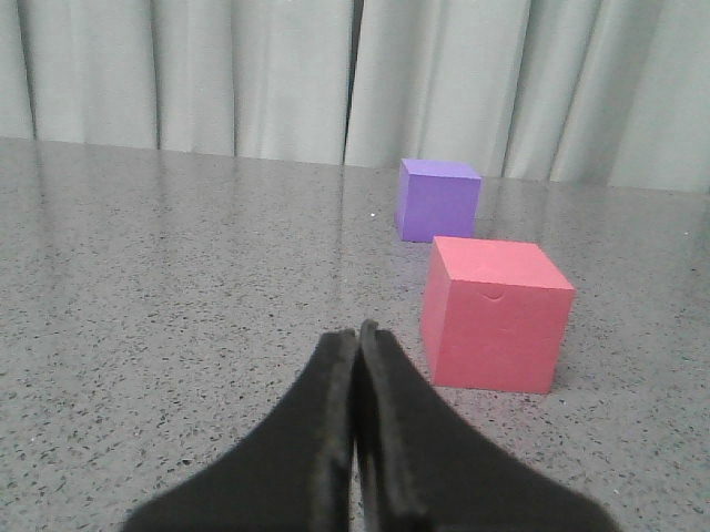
Q1. From where the camera stands, is point (173,162) or point (284,422) closer?
A1. point (284,422)

Q2. From where the camera stands, is point (183,38) or point (416,195) closer?
A2. point (416,195)

Q3. From where the camera stands, is point (677,294) or point (3,307) closer?
A3. point (3,307)

Q4. From this vantage point, how far off is point (41,256)?
A4. 38.4 cm

